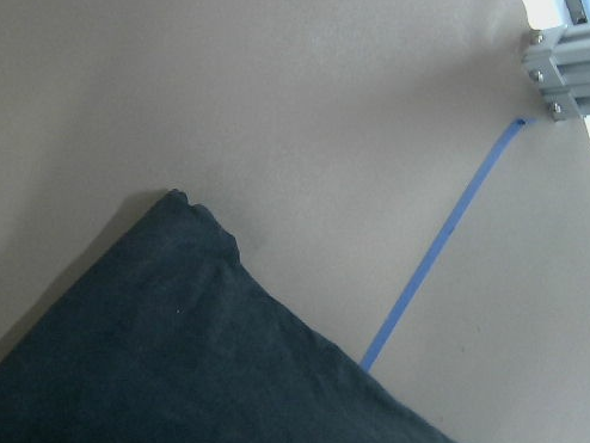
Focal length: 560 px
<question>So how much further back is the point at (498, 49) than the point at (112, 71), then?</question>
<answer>13.8 cm.</answer>
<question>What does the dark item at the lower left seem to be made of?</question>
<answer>It seems to be made of soft fabric.</answer>
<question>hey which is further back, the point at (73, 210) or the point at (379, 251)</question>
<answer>The point at (379, 251).</answer>
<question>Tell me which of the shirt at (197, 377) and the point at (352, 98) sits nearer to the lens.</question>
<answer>The shirt at (197, 377).</answer>
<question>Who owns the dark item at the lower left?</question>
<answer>I can't tell from the photo who owns it.</answer>
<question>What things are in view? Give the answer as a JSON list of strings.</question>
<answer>["dark cloth", "blue line that looks like tape", "pale flat surface", "grey gripper part with bolts"]</answer>
